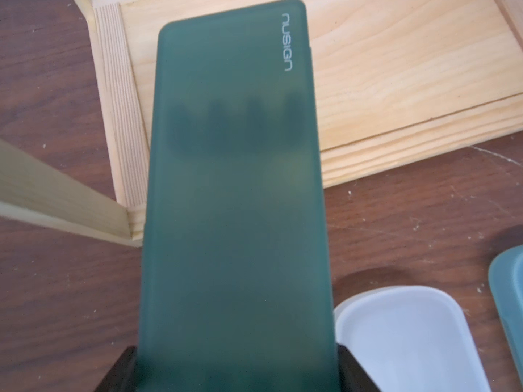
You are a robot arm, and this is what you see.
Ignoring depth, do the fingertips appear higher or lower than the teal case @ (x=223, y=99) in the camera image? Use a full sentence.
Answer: In the camera image, the fingertips appear lower than the teal case @ (x=223, y=99).
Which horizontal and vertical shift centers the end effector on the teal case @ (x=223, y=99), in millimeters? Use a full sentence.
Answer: Lining up the fingers on the teal case @ (x=223, y=99) means moving them 9 mm to the left and 80 mm up.
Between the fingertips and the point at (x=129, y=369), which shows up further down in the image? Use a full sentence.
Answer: The point at (x=129, y=369) is further down in the image.
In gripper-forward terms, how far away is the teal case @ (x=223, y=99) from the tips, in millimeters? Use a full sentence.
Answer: The forward distance from the fingertips along the approach axis to the teal case @ (x=223, y=99) is 49 mm.
